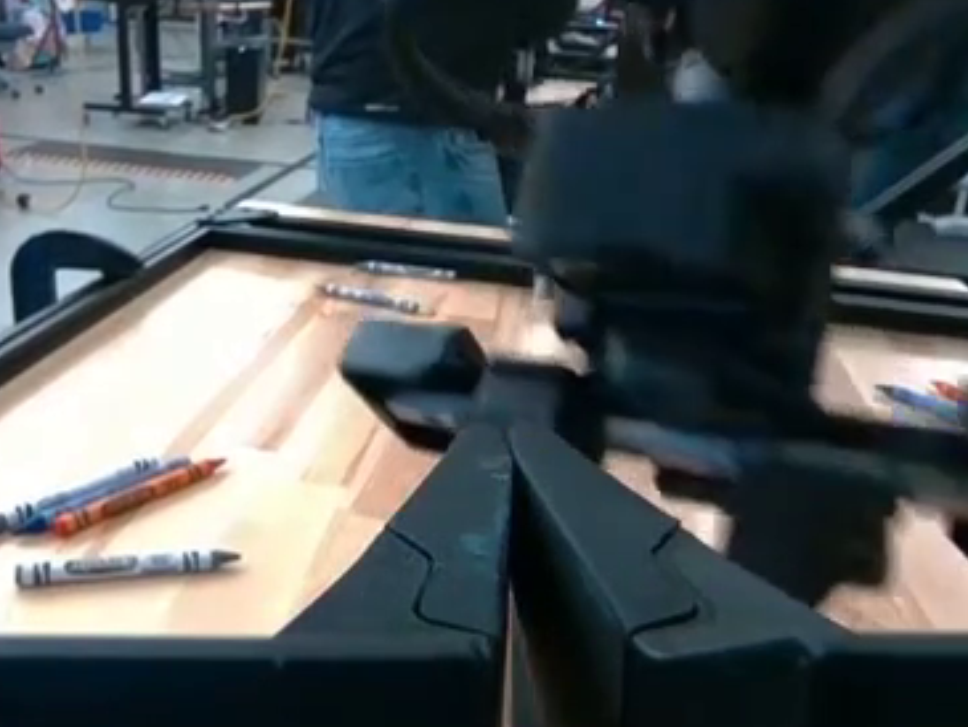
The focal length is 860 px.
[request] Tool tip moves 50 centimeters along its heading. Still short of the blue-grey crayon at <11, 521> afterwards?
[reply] Nope
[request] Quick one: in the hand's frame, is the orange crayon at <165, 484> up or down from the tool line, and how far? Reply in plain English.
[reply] The up/down offset of the orange crayon at <165, 484> from the tool axis, in gripper coordinates, is 16.9 centimeters down.
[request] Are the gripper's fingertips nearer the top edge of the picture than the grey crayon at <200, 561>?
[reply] Yep.
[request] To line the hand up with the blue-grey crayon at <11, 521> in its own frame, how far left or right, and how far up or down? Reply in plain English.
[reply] To center the blue-grey crayon at <11, 521> on the tool axis, the gripper moves 20.3 centimeters to the left and 16.5 centimeters down.
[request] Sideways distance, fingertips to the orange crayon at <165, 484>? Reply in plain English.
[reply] Roughly 14.5 centimeters to the left for the orange crayon at <165, 484>.
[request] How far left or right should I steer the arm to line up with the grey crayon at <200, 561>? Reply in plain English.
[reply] 11.3 centimeters to the left, roughly.
